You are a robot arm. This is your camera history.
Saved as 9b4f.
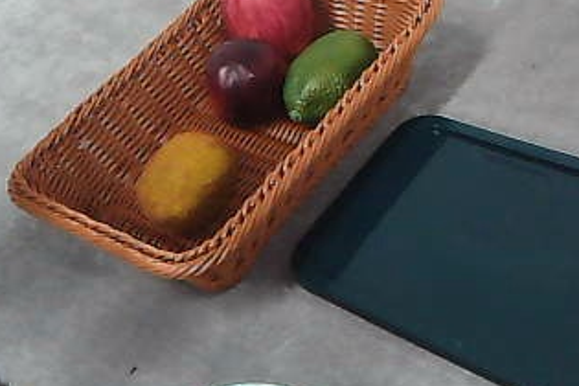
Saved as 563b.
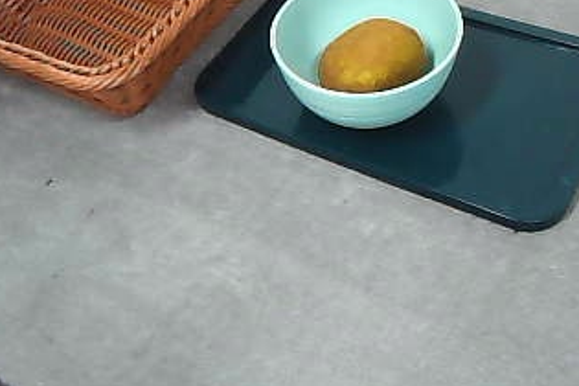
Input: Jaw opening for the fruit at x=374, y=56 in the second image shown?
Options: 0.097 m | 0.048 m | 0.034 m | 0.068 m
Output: 0.068 m
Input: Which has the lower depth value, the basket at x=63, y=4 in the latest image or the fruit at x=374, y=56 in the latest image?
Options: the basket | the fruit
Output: the fruit
